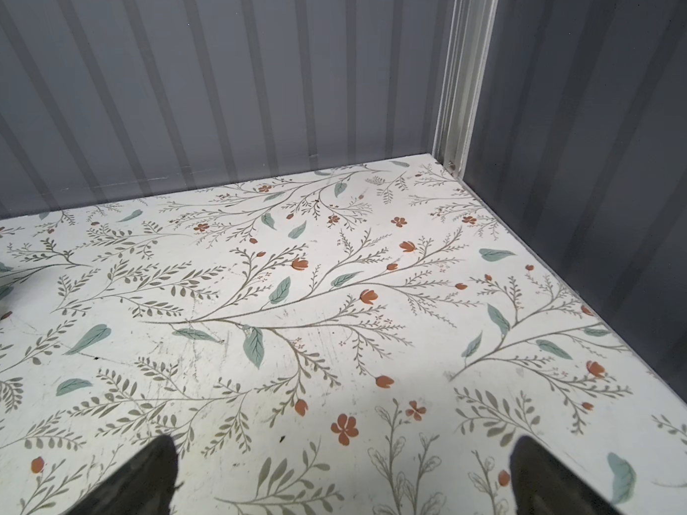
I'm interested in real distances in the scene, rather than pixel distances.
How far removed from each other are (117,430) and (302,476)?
0.122 m

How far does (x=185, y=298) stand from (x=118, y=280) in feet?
0.246

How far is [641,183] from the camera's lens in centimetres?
25.6

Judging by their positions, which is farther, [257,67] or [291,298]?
[257,67]

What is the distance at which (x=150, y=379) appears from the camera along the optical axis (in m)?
0.233

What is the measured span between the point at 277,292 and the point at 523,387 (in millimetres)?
197

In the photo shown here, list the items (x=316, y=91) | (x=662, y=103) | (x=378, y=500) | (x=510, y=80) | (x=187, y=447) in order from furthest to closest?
1. (x=316, y=91)
2. (x=510, y=80)
3. (x=662, y=103)
4. (x=187, y=447)
5. (x=378, y=500)

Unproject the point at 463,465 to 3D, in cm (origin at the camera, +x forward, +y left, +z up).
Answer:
(18.8, -6.8, -11.0)

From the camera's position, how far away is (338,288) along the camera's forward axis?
11.45 inches

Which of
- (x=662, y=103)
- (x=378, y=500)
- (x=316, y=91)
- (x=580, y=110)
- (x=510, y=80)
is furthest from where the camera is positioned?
(x=316, y=91)

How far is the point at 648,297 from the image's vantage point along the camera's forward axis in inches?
10.31

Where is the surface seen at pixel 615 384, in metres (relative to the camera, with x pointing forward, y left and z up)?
(0.218, -0.179, -0.078)

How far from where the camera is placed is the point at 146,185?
445 millimetres

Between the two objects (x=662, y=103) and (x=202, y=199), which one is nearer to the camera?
(x=662, y=103)

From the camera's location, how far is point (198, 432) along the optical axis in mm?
205

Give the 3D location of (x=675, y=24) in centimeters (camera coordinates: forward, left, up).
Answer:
(22.0, -21.6, 14.2)

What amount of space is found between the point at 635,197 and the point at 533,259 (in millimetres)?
85

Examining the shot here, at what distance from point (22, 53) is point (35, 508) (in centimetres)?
39.1

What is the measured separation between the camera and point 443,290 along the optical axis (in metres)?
0.285

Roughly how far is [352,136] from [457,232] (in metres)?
0.215

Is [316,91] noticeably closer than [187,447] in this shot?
No

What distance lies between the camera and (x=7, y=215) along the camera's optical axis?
1.401 ft

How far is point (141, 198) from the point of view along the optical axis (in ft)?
1.487
